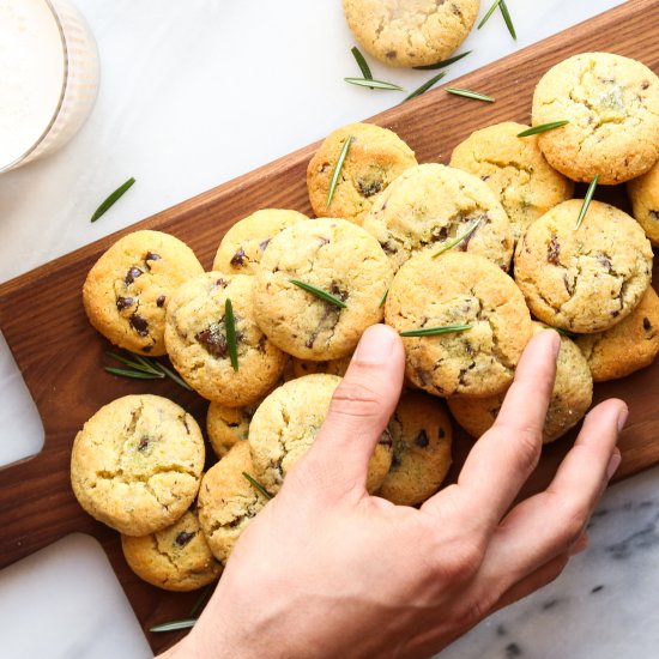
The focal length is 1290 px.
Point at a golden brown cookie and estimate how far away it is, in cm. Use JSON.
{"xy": [138, 464], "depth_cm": 51.3}
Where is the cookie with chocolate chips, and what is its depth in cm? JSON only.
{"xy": [440, 216], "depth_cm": 48.0}
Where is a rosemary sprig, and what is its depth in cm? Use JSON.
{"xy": [435, 331], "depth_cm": 46.2}
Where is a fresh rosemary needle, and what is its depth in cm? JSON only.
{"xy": [587, 201], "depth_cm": 48.5}
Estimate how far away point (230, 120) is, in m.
0.572
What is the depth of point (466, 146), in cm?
51.0
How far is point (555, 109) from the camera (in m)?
0.494
